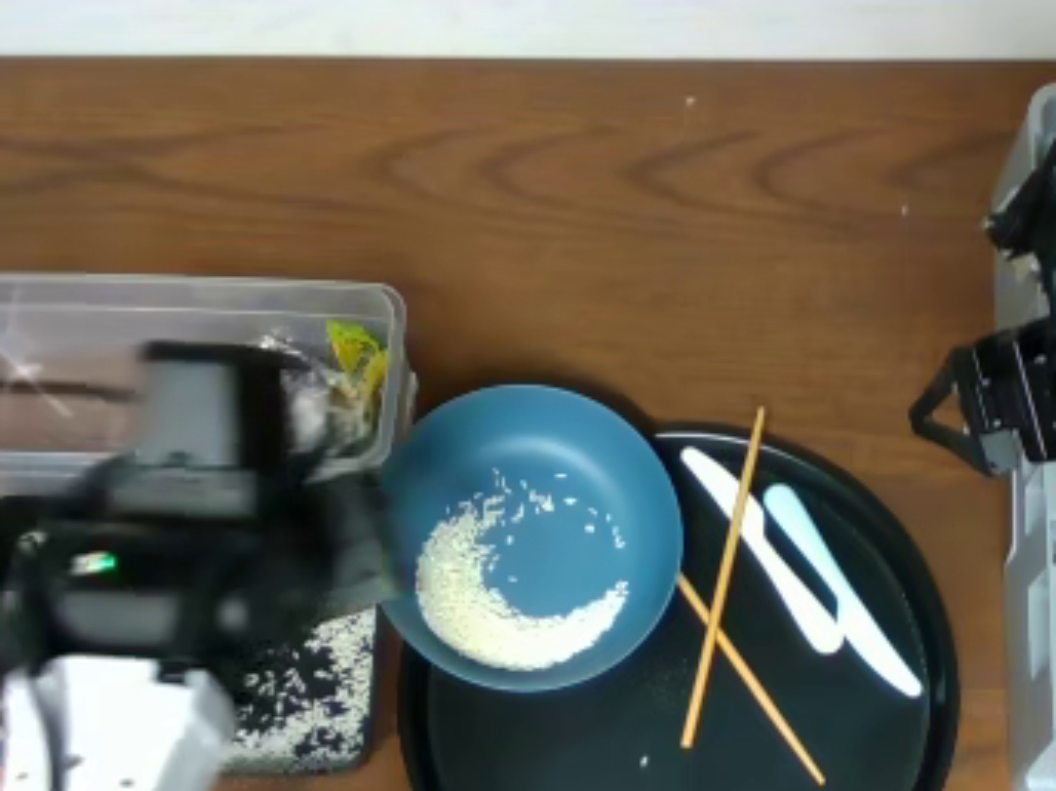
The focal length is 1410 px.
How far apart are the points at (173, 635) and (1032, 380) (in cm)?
40.1
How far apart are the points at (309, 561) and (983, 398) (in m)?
0.33
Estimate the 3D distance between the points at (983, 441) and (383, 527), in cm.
29.6
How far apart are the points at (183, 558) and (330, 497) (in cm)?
17.6
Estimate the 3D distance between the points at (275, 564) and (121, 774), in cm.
11.3
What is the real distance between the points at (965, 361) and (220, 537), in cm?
36.1
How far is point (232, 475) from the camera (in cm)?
54.1
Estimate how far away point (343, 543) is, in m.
0.67
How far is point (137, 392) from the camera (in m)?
0.54
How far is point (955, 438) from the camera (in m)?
0.72
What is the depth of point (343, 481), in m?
0.67
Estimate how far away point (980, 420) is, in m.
0.68
